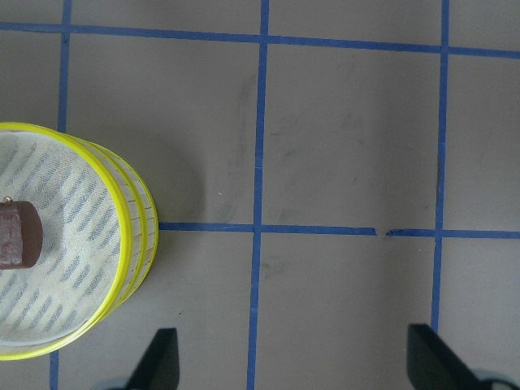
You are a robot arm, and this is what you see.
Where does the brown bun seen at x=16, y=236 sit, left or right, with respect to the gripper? left
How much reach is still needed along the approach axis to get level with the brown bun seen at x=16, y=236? 17.7 cm
